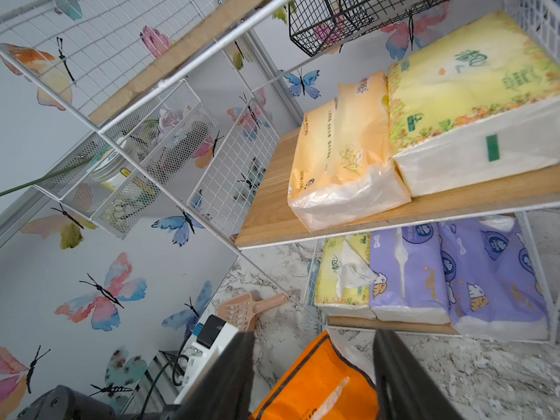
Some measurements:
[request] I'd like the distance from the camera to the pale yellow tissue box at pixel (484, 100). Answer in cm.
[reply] 15.1
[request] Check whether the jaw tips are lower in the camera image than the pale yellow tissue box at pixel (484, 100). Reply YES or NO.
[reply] YES
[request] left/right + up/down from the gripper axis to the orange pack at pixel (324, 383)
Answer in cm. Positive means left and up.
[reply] (-1.4, -15.5)
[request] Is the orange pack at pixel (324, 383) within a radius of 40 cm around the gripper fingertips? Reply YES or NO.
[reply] YES
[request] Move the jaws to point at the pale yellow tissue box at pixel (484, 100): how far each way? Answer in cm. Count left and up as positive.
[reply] (-10.2, 6.9)
